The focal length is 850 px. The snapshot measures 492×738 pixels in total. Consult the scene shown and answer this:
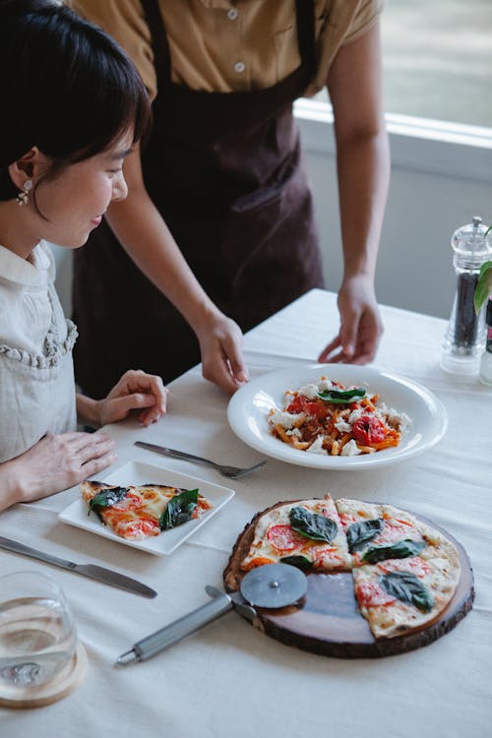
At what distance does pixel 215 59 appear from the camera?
1.85 m

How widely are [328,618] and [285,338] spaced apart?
36.7 inches

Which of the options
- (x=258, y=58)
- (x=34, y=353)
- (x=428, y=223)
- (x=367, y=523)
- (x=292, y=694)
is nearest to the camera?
(x=292, y=694)

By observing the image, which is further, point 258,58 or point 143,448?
point 258,58

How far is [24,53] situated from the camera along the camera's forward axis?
45.1 inches

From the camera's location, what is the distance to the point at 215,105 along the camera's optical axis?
1.88m

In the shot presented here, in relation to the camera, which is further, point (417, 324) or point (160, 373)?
point (160, 373)

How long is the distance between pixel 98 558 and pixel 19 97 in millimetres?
626

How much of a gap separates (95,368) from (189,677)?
4.94 ft

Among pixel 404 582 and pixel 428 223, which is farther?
pixel 428 223

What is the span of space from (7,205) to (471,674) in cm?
91

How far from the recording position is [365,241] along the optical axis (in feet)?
6.08

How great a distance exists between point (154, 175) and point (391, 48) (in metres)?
1.66

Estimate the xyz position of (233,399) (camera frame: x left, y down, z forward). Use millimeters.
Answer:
(21, 51, 1446)

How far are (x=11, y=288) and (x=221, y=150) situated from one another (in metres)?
0.81

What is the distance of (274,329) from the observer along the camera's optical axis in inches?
72.6

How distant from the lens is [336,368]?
158 cm

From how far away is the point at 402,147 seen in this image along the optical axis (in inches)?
111

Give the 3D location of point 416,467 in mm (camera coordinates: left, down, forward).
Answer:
(-265, 154, 1316)

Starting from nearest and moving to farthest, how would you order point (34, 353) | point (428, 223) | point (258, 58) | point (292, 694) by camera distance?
point (292, 694) → point (34, 353) → point (258, 58) → point (428, 223)

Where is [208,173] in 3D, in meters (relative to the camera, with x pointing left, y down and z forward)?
(0.09, -0.46, 1.99)

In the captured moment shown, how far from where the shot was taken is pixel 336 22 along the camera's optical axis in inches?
71.3

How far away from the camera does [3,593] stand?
0.88 metres
